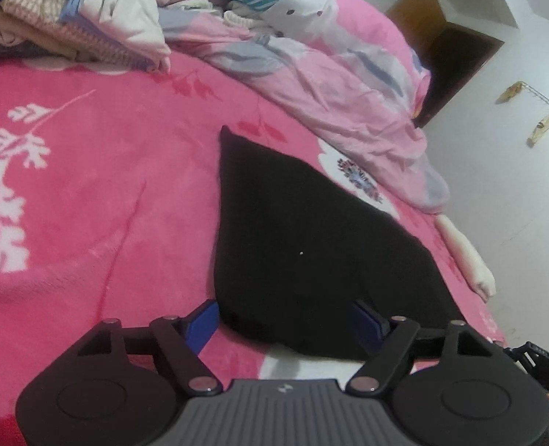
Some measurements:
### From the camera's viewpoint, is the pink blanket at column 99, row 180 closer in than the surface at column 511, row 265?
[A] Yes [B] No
A

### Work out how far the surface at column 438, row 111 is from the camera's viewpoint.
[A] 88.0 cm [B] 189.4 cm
B

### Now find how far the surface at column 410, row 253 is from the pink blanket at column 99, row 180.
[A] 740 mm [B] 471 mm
B

